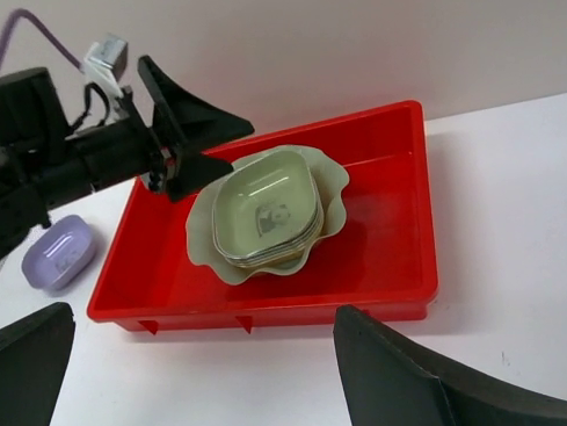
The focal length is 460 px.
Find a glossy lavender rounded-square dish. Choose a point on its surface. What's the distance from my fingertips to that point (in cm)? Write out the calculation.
Where the fingertips would meet: pixel (201, 315), depth ~ 14.9 cm
Glossy lavender rounded-square dish: pixel (58, 257), depth ~ 84.9 cm
Ahead = object depth - fingertip depth = 84.9 - 14.9 = 70.0 cm
Right of the fingertips ~ -29.4 cm
Down from the fingertips ~ -1.8 cm
Straight-line distance = sqrt(ahead**2 + right**2 + down**2) = sqrt(70.0**2 + (-29.4)**2 + (-1.8)**2) = 75.9 cm
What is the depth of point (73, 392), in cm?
64.6
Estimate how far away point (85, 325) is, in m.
0.717
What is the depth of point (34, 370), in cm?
11.9
